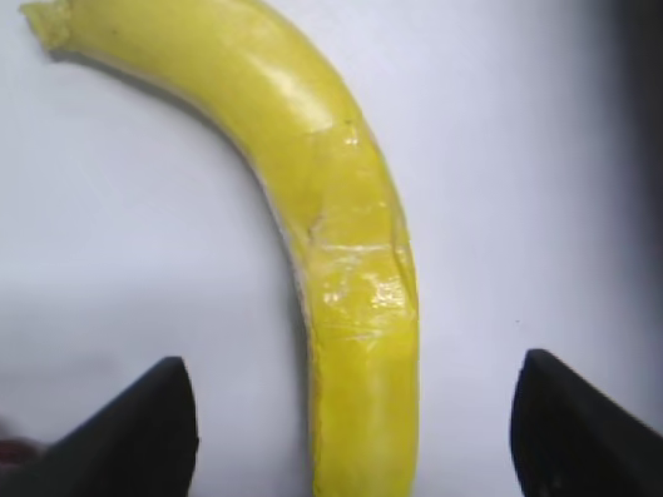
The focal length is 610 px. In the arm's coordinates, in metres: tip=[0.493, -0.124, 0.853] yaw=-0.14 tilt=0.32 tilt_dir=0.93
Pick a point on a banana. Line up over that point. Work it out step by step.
Banana: at (339, 263)
Where the gripper would land: (335, 359)
Offset right in the image ≈ 0.002 m
Offset up in the image ≈ 0.024 m
Image right, in the arm's axes = (cos(yaw), sin(yaw)) = (cos(-0.14), sin(-0.14)) = (0.990, -0.140)
Image up, in the arm's axes = (-sin(yaw), cos(yaw)) = (0.140, 0.990)
Move = offset right * image right + offset up * image up = 0.002 * (0.990, -0.140) + 0.024 * (0.140, 0.990) = (0.005, 0.023) m
Target = tip + move = (0.493, -0.124) + (0.005, 0.023) = (0.498, -0.101) m
Length of the move = sqrt(0.005^2 + 0.023^2) = 0.024 m
Lined up already (within 0.02 m)? 0.024 >= 0.02, so no
